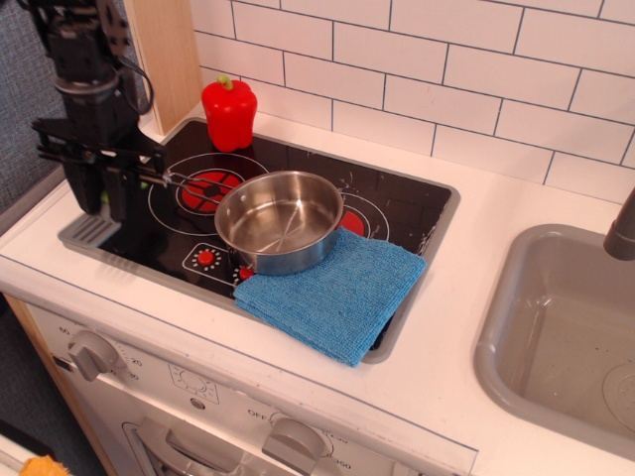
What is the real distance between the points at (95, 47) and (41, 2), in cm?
4.1
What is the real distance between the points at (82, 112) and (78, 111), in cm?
0.3
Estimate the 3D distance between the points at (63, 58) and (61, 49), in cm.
0.6
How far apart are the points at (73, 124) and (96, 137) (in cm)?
1.7
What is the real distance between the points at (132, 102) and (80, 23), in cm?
6.8
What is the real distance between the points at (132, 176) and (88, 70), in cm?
8.1
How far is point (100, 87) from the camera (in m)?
0.386
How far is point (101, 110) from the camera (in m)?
0.398
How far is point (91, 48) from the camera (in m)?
0.371
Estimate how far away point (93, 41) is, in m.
0.370
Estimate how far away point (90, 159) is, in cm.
43.5
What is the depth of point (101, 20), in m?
0.361
